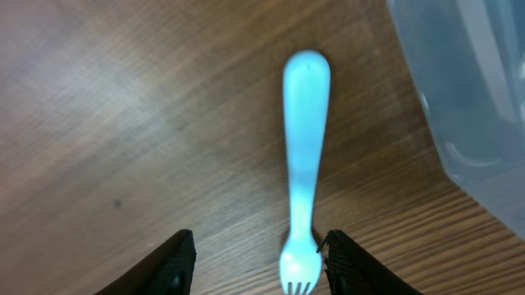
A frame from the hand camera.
Input: sideways and vertical correction to aim the gripper at the fork at pixel (307, 68)?
Output: Right: 2 cm / up: 5 cm
Input: Distance from the jaw tips to the fork at pixel (307, 68) along the approach axis?
Output: Around 5 cm
